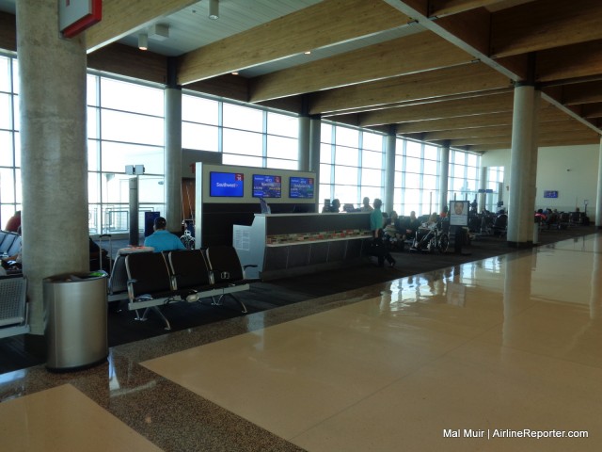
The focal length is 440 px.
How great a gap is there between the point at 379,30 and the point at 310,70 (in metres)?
6.36

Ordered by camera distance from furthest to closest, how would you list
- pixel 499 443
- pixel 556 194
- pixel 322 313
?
pixel 556 194, pixel 322 313, pixel 499 443

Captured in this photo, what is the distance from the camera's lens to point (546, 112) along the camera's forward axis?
22828 mm

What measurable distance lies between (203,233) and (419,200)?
86.2 feet

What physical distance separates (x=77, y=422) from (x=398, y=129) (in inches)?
1060

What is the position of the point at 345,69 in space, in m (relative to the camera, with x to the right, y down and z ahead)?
(1.55, -5.44, 15.35)

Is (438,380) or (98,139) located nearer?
(438,380)

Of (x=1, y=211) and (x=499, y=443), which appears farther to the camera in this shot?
(x=1, y=211)

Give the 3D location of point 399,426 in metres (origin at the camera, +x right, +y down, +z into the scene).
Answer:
(0.68, 1.38, 3.06)

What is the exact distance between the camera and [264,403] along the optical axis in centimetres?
338

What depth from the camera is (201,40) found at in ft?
46.5

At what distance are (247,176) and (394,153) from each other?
18956 mm

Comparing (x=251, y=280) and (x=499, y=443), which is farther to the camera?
(x=251, y=280)

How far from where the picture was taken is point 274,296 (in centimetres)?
736

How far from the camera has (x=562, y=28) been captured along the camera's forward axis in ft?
36.5

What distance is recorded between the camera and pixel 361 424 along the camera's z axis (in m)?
3.08

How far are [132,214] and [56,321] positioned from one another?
8491 millimetres

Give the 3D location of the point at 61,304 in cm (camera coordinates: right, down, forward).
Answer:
(-213, 70, 393)

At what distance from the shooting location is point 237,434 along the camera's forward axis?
2.93 m

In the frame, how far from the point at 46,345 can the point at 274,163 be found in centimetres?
1830

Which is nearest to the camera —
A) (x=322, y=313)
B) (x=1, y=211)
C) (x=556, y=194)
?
(x=322, y=313)

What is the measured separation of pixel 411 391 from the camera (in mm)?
3623

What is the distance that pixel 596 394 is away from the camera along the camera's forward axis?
3627 millimetres
